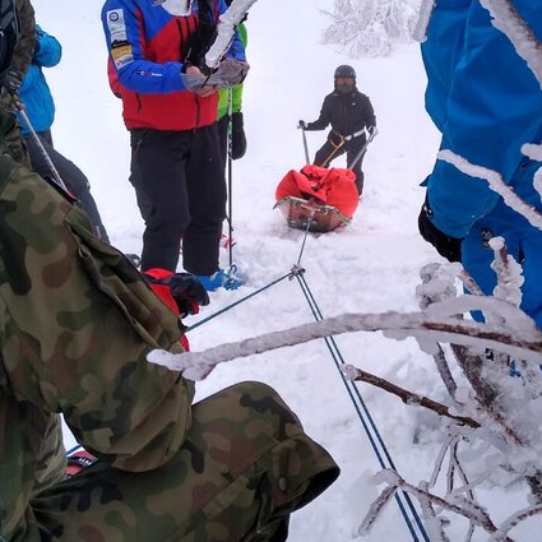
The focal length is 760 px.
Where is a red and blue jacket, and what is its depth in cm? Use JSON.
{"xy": [156, 52], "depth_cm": 345.3}
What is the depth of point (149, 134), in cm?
356.4
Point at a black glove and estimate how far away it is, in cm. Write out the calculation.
Pixel: (438, 236)
Opposite edges: (420, 212), (458, 260)
Size in pixels = sqrt((458 - 420)**2 + (260 - 212)**2) = 61 px
Physical size ~ 20.1 cm
Depth = focal length * physical size / size in pixels = 760 * 20.1 / 61 = 250.4 cm
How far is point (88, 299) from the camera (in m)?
1.53
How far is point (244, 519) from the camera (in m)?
1.76
